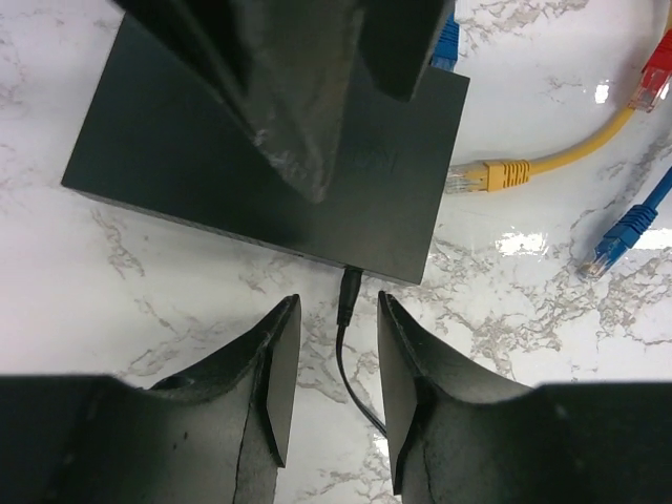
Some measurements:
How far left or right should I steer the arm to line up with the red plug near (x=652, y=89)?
Just about 6.3 in to the right.
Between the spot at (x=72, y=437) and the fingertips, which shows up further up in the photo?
The fingertips are further up in the photo.
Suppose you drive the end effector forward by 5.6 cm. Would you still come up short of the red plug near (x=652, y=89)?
yes
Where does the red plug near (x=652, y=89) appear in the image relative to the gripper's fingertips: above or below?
In the image, the red plug near (x=652, y=89) is above the gripper's fingertips.
